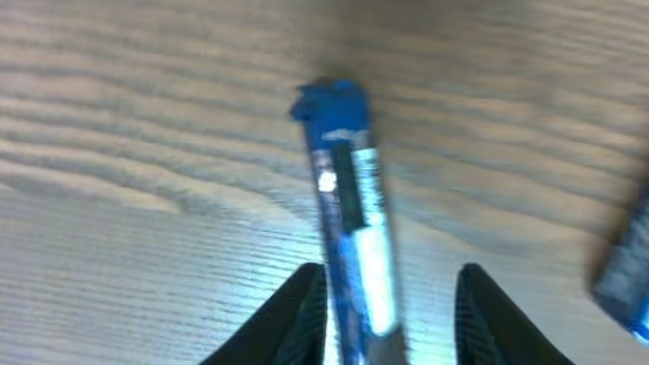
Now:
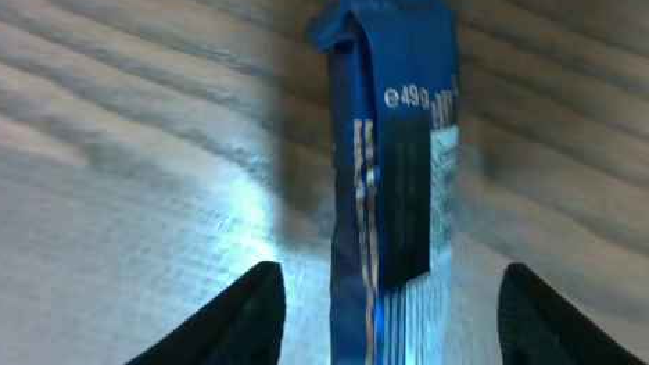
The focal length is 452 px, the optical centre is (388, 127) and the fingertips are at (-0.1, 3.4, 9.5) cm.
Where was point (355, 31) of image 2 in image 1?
[312, 109]
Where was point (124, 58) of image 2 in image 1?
[197, 147]
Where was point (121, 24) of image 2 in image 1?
[195, 129]
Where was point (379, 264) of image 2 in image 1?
[341, 225]
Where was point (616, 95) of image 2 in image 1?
[468, 120]
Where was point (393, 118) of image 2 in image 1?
[333, 146]
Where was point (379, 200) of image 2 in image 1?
[337, 190]
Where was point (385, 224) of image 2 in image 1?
[341, 202]
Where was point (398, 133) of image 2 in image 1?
[336, 152]
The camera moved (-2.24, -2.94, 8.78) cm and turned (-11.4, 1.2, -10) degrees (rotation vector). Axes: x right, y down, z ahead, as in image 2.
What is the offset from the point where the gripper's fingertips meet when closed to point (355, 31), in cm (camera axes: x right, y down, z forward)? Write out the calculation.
Same point in image 1: (312, 109)
Lens distortion: small
Corrected for the turn = (312, 109) rotated by (11.4, -1.2, 10) degrees = (312, 3)
Disparity in x = 312 - 355 = -43 px
Pixels from centre = 312 - 388 = -76 px
Depth = (focal length * move right - pixels from centre * move ahead) / disparity = (452 * (-2.24) - (-76) * 8.78) / (-43) = (-1012.48 - (-667.28)) / (-43) = -345.2 / (-43) = 8.0 cm
Right of the camera = (x - centre x) * depth / focal length = (355 - 388) * 8.0 / 452 = -0.6 cm
Down from the camera = (y - centre y) * depth / focal length = (31 - 127) * 8.0 / 452 = -1.7 cm
From the fingertips = (right, down, depth) - fingertips = (-0.6, -1.7, 8.0) - (-0.1, 3.4, 9.5) = (-0.5, -5.1, -1.5) cm
Between the fingers? no
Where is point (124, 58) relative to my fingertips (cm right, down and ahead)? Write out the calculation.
Same point in image 1: (197, 147)
Lens distortion: small
Corrected for the turn = (197, 147) rotated by (11.4, -1.2, 10) degrees = (189, 21)
Disparity in x = 189 - 124 = 65 px
Pixels from centre = 189 - 388 = -199 px
Depth = (focal length * move right - pixels from centre * move ahead) / disparity = (452 * (-2.24) - (-199) * 8.78) / 65 = (-1012.48 - (-1747.22)) / 65 = 734.74 / 65 = 11.3 cm
Right of the camera = (x - centre x) * depth / focal length = (124 - 388) * 11.3 / 452 = -6.6 cm
Down from the camera = (y - centre y) * depth / focal length = (58 - 127) * 11.3 / 452 = -1.7 cm
From the fingertips = (right, down, depth) - fingertips = (-6.6, -1.7, 11.3) - (-0.1, 3.4, 9.5) = (-6.5, -5.1, 1.8) cm
Between the fingers? no
